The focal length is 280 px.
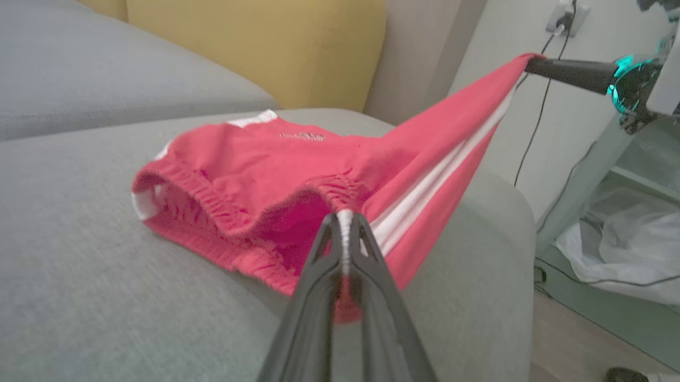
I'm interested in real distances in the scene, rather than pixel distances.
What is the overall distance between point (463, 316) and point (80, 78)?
2.149 feet

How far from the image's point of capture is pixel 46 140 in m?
0.257

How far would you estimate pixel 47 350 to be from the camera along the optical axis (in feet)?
0.366

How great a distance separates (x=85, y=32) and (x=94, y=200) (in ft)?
2.553

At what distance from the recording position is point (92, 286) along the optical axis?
0.462 ft

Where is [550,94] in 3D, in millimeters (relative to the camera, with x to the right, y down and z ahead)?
(697, -323, 891)

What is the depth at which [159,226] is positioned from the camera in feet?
0.576

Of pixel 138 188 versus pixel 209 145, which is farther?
pixel 209 145

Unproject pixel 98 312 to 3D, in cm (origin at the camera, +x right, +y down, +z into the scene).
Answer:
(-12.0, 6.0, 13.1)

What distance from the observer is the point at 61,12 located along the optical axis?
895mm

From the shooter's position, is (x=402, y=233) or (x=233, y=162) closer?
(x=402, y=233)

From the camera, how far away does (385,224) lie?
0.402 ft

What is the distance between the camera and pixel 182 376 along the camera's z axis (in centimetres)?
12.0

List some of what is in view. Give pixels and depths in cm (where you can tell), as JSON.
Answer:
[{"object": "shorts", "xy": [253, 171], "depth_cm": 24.7}, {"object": "white bag", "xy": [636, 244]}, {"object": "wall cable", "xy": [541, 112]}]

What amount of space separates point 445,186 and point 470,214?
22.3 centimetres

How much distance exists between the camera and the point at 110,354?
11.8 cm

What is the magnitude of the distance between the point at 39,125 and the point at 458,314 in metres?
0.565

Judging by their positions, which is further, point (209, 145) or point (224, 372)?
point (209, 145)
